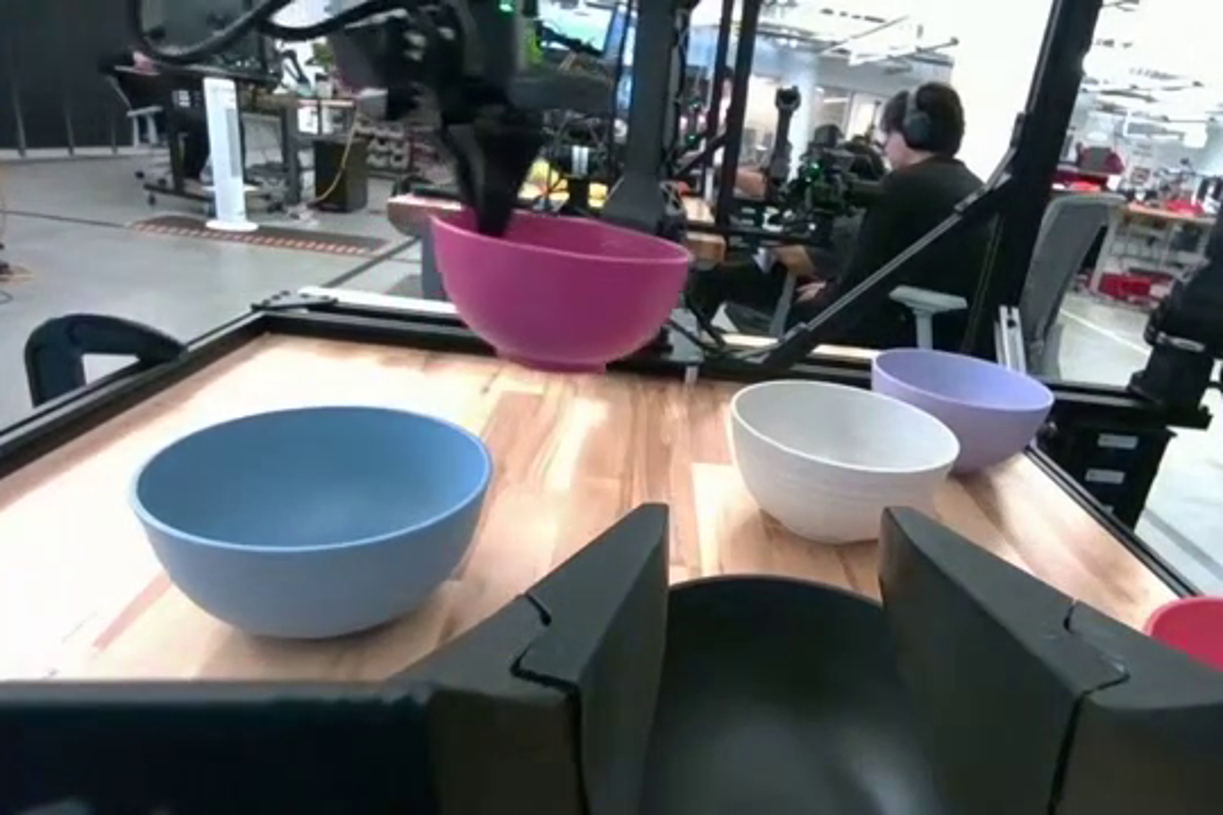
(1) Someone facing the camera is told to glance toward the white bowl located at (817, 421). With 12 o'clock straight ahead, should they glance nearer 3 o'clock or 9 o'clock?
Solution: 9 o'clock
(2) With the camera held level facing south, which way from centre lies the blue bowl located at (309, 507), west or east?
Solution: East
